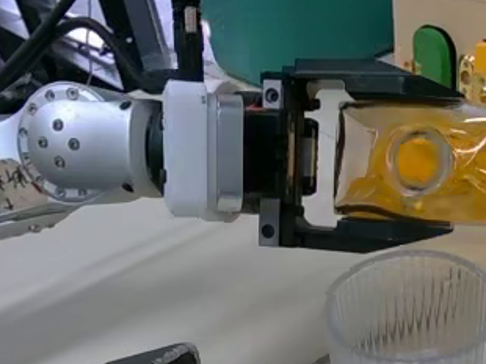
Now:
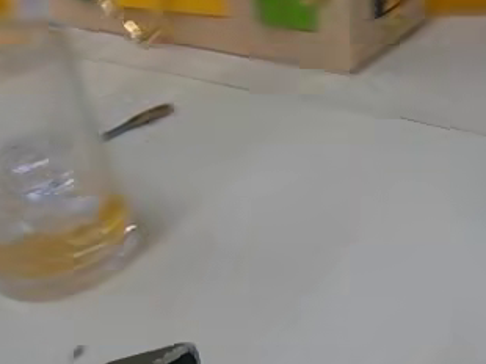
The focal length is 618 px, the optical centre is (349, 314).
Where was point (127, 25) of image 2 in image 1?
hidden
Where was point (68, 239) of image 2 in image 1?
out of view
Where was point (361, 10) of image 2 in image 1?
out of view
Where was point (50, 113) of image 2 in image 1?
out of view
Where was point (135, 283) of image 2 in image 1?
out of view
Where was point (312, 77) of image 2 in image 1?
out of view
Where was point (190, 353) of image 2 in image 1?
on the gripper
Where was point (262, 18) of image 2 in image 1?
out of view
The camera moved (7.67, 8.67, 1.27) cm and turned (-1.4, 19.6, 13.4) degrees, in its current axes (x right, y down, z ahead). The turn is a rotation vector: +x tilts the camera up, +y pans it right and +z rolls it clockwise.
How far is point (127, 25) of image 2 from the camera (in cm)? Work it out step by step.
Same point in image 1: hidden, so can't triangulate
Depth by eye ≈ 47.5 cm
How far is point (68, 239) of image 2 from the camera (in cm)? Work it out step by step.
Same point in image 1: out of view, so can't triangulate
Depth by eye ≈ 24.2 cm
